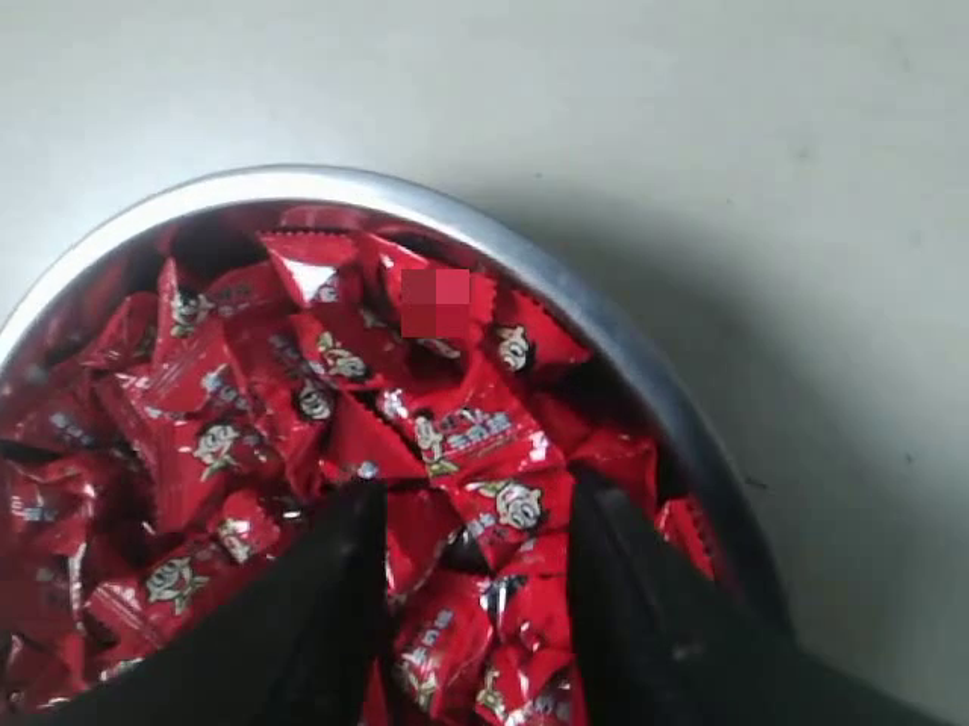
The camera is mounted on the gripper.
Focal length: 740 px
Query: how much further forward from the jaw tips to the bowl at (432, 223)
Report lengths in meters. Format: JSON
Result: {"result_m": 0.05}
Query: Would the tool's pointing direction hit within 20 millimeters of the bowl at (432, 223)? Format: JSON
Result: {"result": false}
